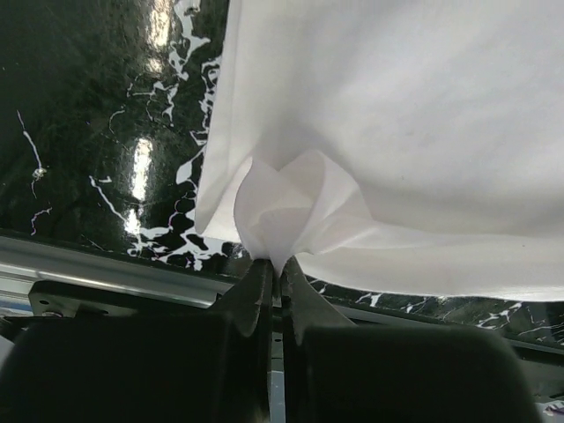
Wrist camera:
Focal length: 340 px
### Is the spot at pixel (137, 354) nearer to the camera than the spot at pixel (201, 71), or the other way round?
the spot at pixel (137, 354)

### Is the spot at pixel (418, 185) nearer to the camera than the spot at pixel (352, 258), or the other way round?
the spot at pixel (418, 185)

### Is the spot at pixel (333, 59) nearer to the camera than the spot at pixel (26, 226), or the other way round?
the spot at pixel (333, 59)

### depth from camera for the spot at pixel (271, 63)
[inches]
4.9 inches

